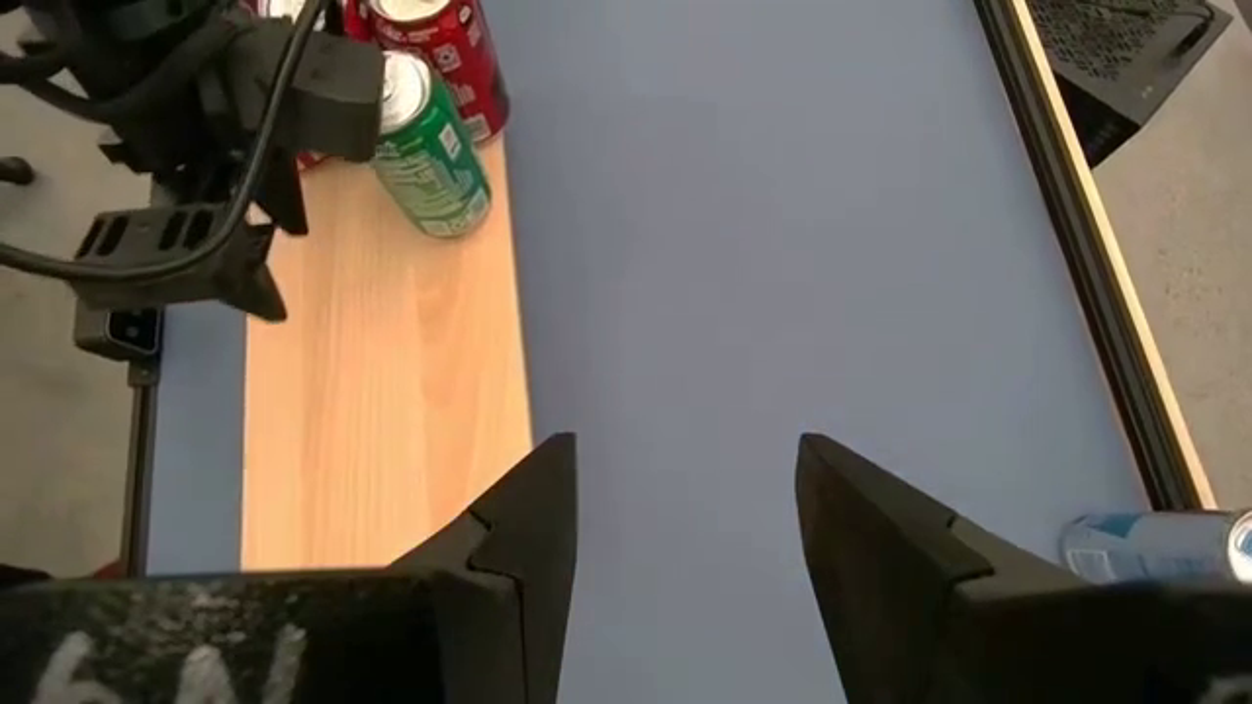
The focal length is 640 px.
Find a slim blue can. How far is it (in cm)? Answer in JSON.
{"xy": [1188, 544], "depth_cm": 34.1}
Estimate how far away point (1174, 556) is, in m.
0.349
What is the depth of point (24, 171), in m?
1.431
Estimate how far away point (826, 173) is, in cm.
52.7
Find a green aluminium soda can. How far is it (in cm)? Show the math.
Position in the image: (427, 167)
Endpoints: (374, 166), (465, 125)
Size in the image = sqrt((465 - 374)^2 + (166 - 125)^2) = 100 px
Physical size: about 5.9 cm
Depth = focal length * physical size / size in the image = 640 * 5.9 / 100 = 37.8 cm
